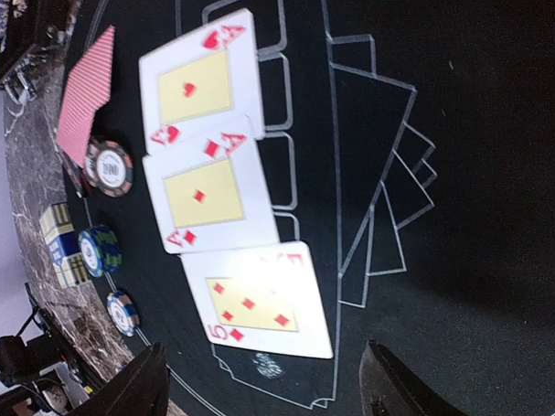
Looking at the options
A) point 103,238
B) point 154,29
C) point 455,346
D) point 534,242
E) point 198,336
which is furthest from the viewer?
point 103,238

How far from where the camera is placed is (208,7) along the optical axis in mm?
137

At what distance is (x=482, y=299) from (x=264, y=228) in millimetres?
102

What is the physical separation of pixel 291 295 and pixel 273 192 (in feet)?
0.167

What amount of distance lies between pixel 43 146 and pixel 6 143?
26.8 centimetres

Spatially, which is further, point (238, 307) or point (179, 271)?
point (179, 271)

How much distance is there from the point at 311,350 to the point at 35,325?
0.809m

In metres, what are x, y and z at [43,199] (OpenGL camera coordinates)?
(-0.307, 0.010, -0.332)

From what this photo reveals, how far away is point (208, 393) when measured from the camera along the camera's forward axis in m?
0.212

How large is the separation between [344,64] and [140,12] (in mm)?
146

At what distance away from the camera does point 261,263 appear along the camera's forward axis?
0.506 ft

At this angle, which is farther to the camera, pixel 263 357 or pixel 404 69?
pixel 263 357

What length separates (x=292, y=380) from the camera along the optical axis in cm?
16.2

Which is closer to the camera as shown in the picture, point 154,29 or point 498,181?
point 498,181

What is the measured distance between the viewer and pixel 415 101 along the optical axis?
0.101m

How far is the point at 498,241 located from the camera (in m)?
0.095

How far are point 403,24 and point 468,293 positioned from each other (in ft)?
0.343

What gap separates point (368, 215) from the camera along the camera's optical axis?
120mm

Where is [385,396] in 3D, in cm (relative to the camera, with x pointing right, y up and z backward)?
(3.1, -5.4, -7.5)

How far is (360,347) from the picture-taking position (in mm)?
134

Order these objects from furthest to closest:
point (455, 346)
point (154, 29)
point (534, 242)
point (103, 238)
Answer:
point (103, 238) > point (154, 29) > point (455, 346) > point (534, 242)

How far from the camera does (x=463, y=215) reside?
0.101 m

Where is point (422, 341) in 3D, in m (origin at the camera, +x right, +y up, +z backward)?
(0.063, -0.057, -0.118)
